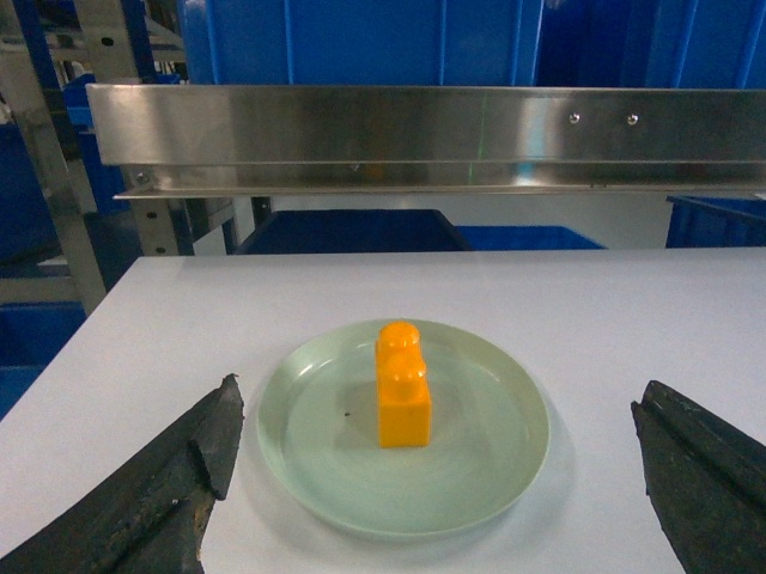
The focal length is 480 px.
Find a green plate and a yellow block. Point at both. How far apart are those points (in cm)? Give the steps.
Green plate: at (503, 468), depth: about 27.9 cm
Yellow block: at (403, 383), depth: about 27.3 cm
Offset across the image: about 7.7 cm
Depth offset = 27.9 - 27.3 = 0.6 cm
Distance = sqrt(offset across the image^2 + depth offset^2) = sqrt(7.7^2 + 0.6^2) = 7.7 cm
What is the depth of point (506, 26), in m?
0.40
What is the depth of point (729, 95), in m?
0.45
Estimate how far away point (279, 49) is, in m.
0.41
